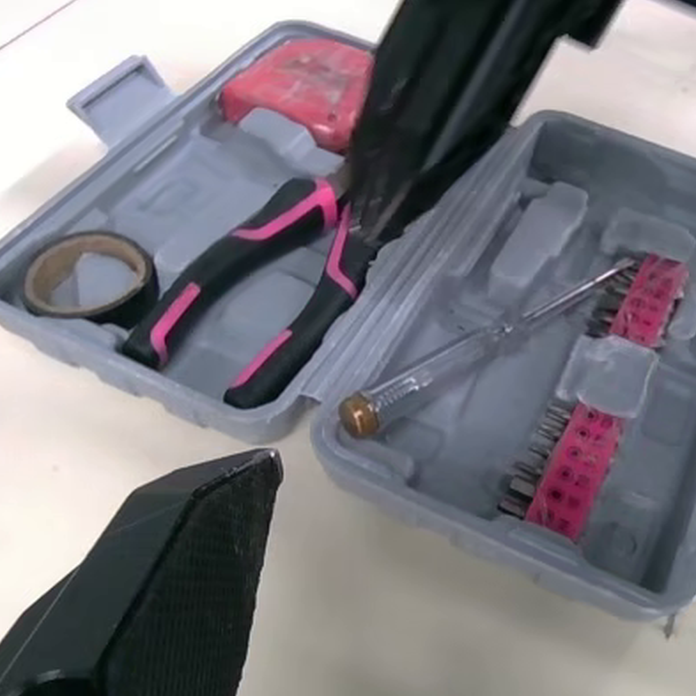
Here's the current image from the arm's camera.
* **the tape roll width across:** 0.044 m
